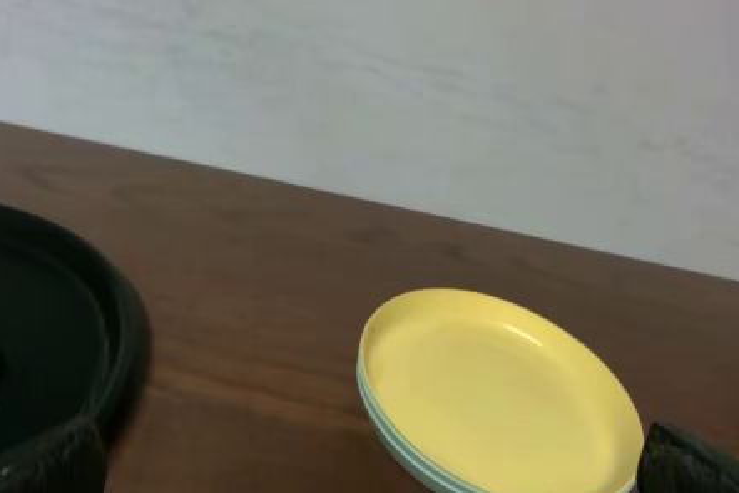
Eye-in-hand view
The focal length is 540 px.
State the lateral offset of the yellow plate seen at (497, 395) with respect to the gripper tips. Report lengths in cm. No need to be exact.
Right 9 centimeters
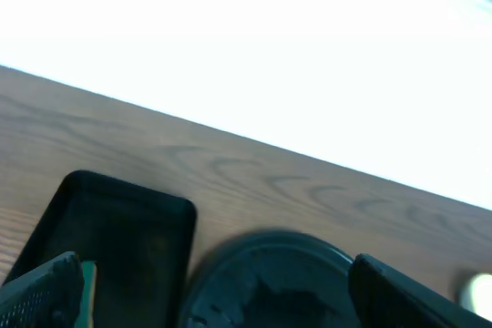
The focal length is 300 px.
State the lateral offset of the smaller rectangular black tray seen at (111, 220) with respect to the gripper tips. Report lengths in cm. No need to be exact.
Left 15 centimeters
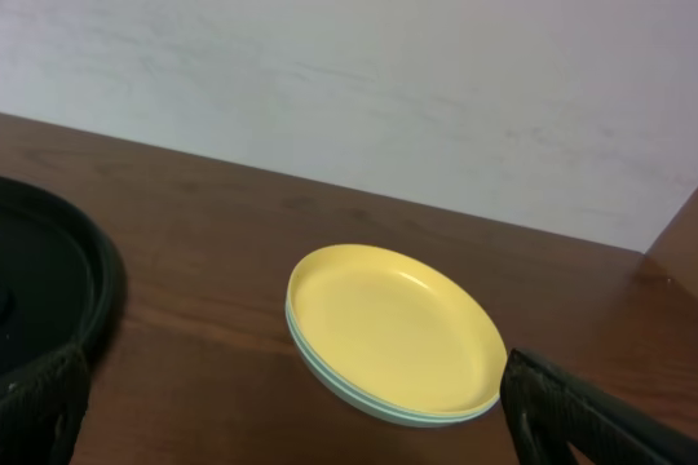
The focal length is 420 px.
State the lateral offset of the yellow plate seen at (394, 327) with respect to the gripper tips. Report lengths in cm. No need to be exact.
Right 9 centimeters
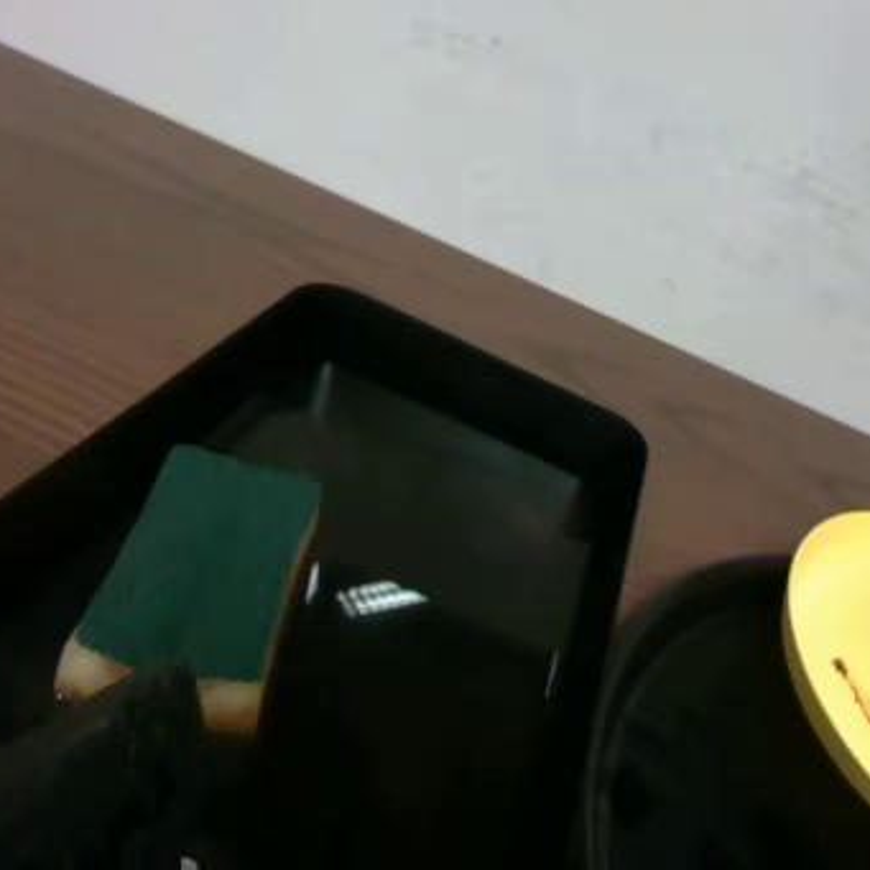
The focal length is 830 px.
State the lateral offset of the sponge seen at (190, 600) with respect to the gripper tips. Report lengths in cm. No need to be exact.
Left 11 centimeters
